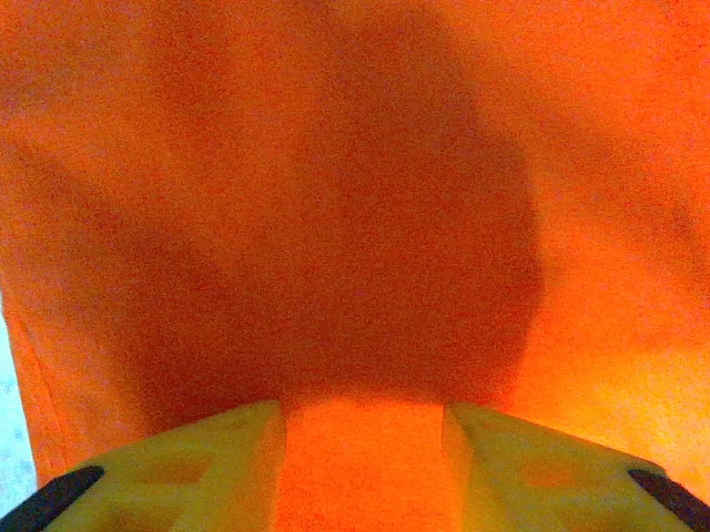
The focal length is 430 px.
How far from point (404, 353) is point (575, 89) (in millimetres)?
64

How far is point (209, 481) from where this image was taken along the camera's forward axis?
6.2 cm

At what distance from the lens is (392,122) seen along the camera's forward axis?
0.082 meters

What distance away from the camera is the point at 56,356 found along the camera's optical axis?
0.088 meters

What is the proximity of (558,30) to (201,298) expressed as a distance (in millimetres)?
88

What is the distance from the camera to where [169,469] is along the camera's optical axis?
0.229ft

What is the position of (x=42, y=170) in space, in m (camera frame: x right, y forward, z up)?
(-0.057, 0.078, 0.017)

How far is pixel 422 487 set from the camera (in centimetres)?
9.7

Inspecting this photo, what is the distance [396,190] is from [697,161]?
0.062m

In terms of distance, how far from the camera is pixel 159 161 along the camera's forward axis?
0.263ft

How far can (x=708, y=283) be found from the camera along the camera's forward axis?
0.089 metres

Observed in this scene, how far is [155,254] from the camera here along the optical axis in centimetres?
8.2

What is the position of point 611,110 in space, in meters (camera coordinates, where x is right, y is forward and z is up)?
(0.052, 0.086, 0.031)

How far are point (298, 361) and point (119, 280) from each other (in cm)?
3.9

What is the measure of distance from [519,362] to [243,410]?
0.059 metres

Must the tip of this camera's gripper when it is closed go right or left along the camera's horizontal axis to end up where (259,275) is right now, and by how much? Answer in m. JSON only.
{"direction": "left", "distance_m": 0.020}

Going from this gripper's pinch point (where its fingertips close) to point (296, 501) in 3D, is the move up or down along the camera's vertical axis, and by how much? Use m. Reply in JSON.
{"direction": "down", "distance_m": 0.019}

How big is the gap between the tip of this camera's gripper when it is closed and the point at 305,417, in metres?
0.012

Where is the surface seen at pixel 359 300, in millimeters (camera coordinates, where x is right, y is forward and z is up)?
(1, 87, -7)

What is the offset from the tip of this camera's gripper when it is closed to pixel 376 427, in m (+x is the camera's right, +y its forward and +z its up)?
(0.003, 0.001, -0.001)

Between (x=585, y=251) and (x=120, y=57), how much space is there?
0.321 feet

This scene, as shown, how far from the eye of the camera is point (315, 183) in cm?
8.3
